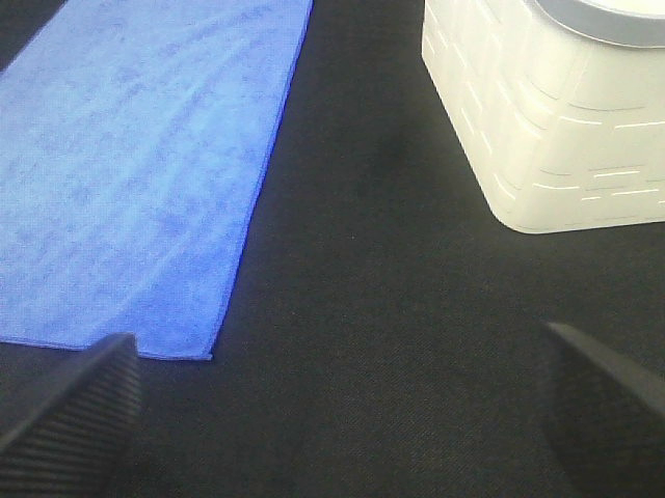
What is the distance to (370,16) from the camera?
64.6 centimetres

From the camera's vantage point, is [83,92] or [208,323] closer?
[208,323]

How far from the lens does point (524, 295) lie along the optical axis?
1.342 ft

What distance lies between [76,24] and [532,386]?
24.29 inches

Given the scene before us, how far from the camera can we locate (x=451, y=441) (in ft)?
1.119

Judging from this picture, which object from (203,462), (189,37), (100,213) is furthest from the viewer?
(189,37)

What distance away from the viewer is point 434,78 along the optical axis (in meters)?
0.561

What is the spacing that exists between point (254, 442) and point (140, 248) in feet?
0.610

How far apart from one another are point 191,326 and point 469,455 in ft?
0.696

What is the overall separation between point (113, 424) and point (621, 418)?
0.095m

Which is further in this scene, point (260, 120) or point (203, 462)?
point (260, 120)

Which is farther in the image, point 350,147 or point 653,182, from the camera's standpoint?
point 350,147

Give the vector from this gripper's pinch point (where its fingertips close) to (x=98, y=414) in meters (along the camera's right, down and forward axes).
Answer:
(-0.045, 0.004, -0.021)

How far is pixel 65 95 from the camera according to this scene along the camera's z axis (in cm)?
54.0

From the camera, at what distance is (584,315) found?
15.71 inches

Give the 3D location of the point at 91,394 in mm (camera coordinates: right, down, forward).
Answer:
(-45, 30, 97)

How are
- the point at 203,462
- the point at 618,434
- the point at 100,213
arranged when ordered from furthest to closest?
the point at 100,213 → the point at 203,462 → the point at 618,434

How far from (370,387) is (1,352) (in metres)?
0.263

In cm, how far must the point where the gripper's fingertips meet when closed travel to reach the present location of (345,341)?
26.7

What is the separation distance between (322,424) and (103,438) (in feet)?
0.862

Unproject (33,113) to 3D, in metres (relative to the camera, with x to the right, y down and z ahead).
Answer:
(-0.298, -0.117, 0.523)

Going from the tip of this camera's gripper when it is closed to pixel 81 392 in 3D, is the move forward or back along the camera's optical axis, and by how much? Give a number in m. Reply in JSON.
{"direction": "back", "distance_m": 0.026}

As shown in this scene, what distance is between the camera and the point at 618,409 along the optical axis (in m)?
0.089

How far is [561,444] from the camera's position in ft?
0.359

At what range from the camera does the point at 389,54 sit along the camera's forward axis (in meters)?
0.599

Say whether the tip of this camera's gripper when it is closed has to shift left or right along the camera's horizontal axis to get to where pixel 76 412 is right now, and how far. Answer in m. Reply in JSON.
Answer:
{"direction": "left", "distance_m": 0.045}

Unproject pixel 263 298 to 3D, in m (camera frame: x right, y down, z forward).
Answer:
(-0.054, 0.052, 0.403)
